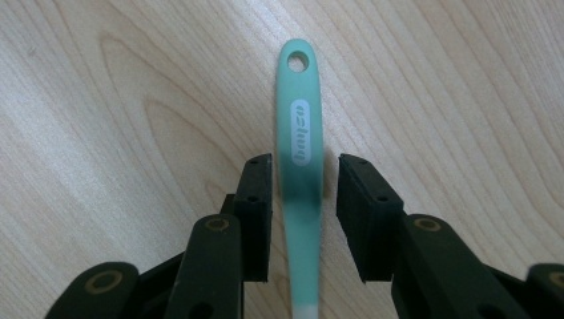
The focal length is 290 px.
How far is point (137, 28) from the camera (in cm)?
10.8
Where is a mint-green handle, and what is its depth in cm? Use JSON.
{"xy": [298, 101], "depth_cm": 9.1}
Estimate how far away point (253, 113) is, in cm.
11.4
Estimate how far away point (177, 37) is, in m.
0.109
